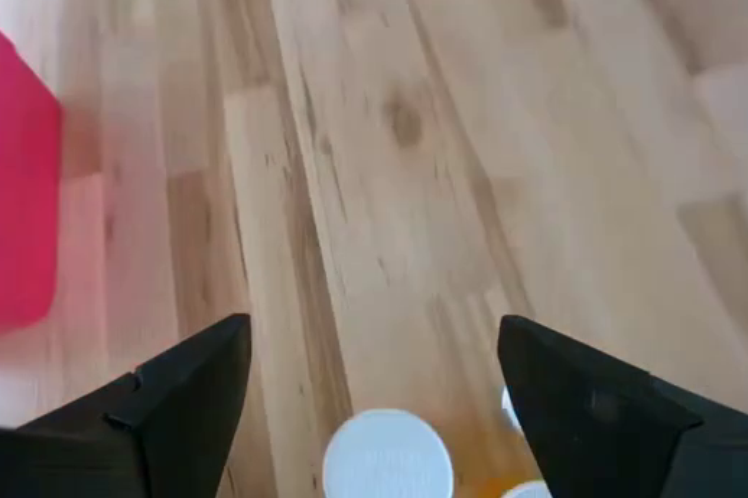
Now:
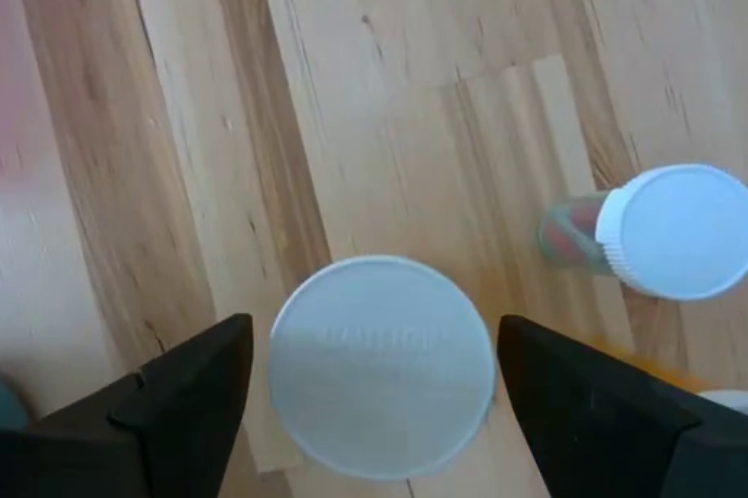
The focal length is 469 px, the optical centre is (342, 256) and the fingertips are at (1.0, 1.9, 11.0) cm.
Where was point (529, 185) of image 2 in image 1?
[486, 369]
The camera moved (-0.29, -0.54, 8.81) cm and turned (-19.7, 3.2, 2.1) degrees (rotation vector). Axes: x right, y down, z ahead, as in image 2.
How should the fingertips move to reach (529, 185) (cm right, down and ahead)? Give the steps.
Same point in image 1: (486, 369)
Lens distortion: small
With the camera's turn undone = (486, 369) rotated by (19.7, -3.2, -2.1) degrees = (456, 200)
Shift in x = 456 - 529 = -73 px
Pixels from centre = 456 - 342 = 114 px
Depth = (focal length * move right - pixels from centre * move ahead) / shift = (469 * (-0.29) - 114 * 8.81) / (-73) = (-136.01 - 1004.34) / (-73) = -1140.35 / (-73) = 15.6 cm
Right of the camera = (x - centre x) * depth / focal length = (529 - 342) * 15.6 / 469 = 6.2 cm
Down from the camera = (y - centre y) * depth / focal length = (185 - 256) * 15.6 / 469 = -2.4 cm
Offset = (right, down, depth) - fingertips = (6.2, -2.4, 15.6) - (1.0, 1.9, 11.0) = (5.2, -4.3, 4.6) cm
Between the fingers? no
